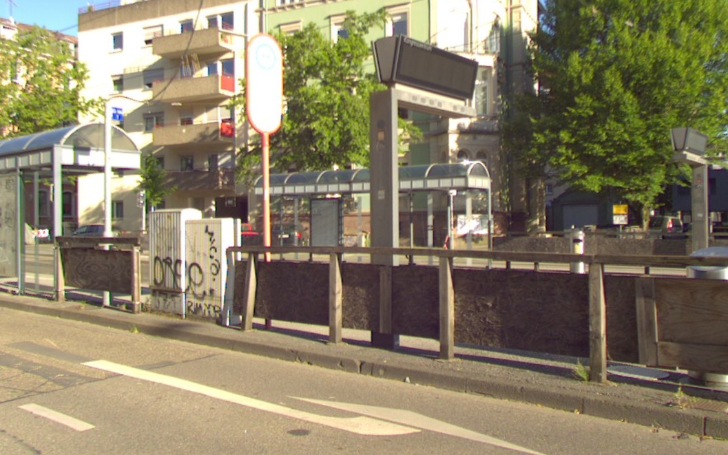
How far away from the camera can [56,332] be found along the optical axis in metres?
9.07

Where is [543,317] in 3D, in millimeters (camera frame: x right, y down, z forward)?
(1535, 747, 5974)

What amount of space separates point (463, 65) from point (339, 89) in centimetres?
2506

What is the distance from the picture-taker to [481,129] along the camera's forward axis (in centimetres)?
3490

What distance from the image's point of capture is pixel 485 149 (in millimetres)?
35061

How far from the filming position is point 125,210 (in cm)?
4492

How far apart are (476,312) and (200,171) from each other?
37.8 m

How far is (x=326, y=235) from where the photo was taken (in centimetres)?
2307

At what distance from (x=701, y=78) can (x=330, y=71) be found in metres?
15.6

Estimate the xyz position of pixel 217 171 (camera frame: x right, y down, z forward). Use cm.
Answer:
(-904, -337, 4190)

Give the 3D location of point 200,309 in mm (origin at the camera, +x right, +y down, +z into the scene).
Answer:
(-2127, 1028, 8852)

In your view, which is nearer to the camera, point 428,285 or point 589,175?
point 428,285

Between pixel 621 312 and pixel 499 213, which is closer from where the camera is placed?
pixel 621 312

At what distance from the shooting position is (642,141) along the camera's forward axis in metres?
29.4

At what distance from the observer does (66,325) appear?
953 centimetres

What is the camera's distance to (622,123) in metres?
30.1

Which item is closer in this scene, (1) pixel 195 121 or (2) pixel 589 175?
(2) pixel 589 175

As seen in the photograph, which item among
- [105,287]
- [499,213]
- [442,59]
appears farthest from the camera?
[499,213]

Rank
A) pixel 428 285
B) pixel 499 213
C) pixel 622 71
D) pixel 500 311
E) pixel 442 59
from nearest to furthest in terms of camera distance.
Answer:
pixel 500 311, pixel 428 285, pixel 442 59, pixel 622 71, pixel 499 213

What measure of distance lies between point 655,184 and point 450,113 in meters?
25.9

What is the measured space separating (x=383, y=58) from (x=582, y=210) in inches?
1821

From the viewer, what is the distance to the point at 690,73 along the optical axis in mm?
29694

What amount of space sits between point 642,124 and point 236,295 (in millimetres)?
25157
